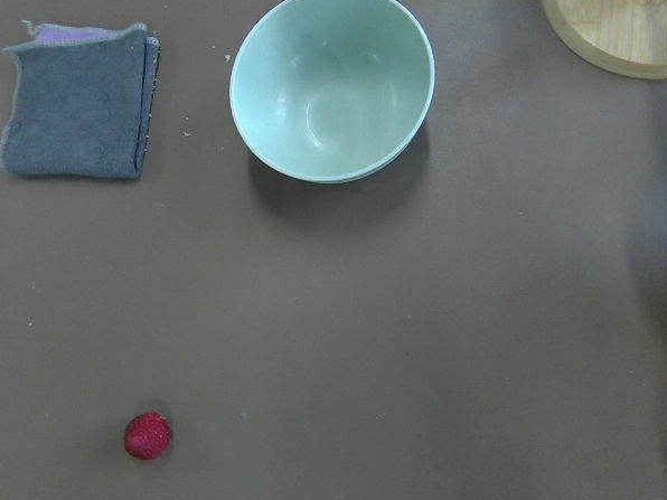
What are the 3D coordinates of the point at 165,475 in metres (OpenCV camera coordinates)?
(-0.121, 0.163, 0.374)

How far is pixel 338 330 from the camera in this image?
1.199ft

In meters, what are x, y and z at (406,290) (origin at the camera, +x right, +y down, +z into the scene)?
(0.051, 0.028, 0.360)

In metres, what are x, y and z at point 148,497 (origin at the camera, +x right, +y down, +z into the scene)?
(-0.133, 0.178, 0.374)

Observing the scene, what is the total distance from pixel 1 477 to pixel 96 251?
187 mm

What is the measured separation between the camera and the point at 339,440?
355 millimetres

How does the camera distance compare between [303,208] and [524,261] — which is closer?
[524,261]

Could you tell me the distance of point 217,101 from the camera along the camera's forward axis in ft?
1.338

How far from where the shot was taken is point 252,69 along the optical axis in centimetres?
35.3

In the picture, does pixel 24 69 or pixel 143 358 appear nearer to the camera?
pixel 143 358

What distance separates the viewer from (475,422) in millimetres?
341

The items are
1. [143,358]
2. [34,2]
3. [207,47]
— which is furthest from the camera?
[34,2]

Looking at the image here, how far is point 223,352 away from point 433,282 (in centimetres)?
16.0

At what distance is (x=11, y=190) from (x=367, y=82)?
0.310 meters

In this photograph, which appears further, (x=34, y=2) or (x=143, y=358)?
(x=34, y=2)

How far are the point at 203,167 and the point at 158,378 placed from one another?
0.537 ft

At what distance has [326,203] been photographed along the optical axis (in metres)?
0.380

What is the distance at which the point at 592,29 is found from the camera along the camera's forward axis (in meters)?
0.350

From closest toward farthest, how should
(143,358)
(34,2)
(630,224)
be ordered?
1. (630,224)
2. (143,358)
3. (34,2)

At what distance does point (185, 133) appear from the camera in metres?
0.410

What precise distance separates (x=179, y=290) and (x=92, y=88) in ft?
0.602

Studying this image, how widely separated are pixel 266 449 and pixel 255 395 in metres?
0.037

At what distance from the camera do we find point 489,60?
372 millimetres
